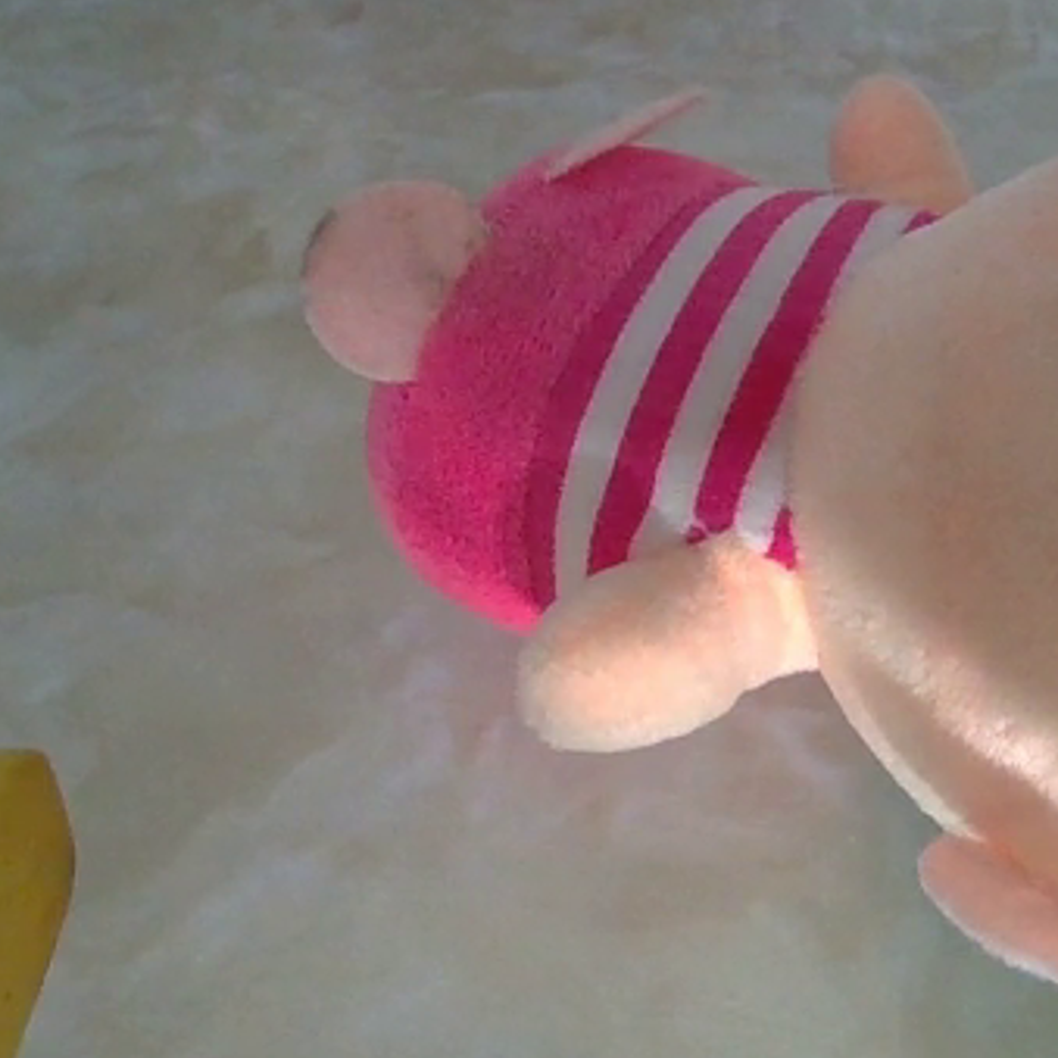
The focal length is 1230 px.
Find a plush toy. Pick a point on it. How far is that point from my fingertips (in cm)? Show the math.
Where the fingertips would meet: pixel (676, 814), depth: about 9.3 cm
Plush toy: pixel (1012, 525), depth: about 13.2 cm
Forward = object depth - fingertip depth = 13.2 - 9.3 = 3.9 cm
Right of the fingertips: about 3.6 cm
Down from the fingertips: about -1.7 cm
Distance = sqrt(forward^2 + right^2 + down^2) = sqrt(3.9^2 + 3.6^2 + (-1.7)^2) = 5.6 cm
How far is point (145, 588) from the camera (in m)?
0.223
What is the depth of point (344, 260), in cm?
17.7
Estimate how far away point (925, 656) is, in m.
0.137
